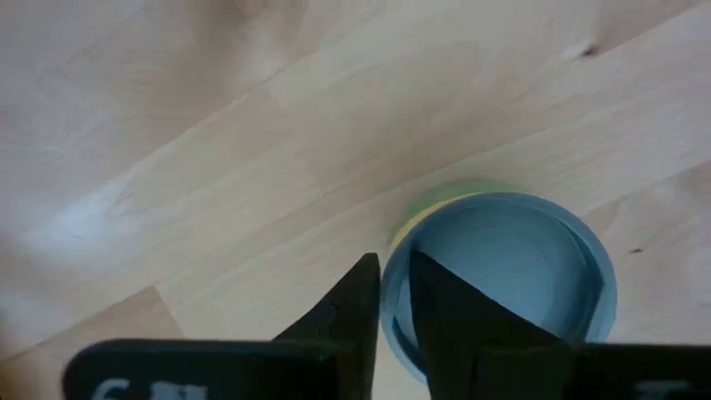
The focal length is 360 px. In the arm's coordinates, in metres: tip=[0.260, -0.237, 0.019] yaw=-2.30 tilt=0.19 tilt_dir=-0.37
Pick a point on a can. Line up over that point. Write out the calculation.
Can: pixel (522, 272)
Spot straight below the gripper: (390, 242)
Gap right in the picture ≈ 0.045 m
Gap up in the picture ≈ -0.008 m
Picture right, in the arm's axes = (cos(yaw), sin(yaw)) = (cos(-2.30), sin(-2.30)) = (-0.666, -0.746)
Picture up, in the arm's axes = (-sin(yaw), cos(yaw)) = (0.746, -0.666)
Move = gap right × picture right + gap up × picture up = 0.045 × (-0.666, -0.746) + (-0.008) × (0.746, -0.666) = (-0.036, -0.028) m
New position = tip + move = (0.260, -0.237) + (-0.036, -0.028) = (0.224, -0.265) m
Distance to move = √((-0.036)² + (-0.028)²) = 0.046 m
Lined up already (within 0.02 m)? 0.046 ≥ 0.02, so no
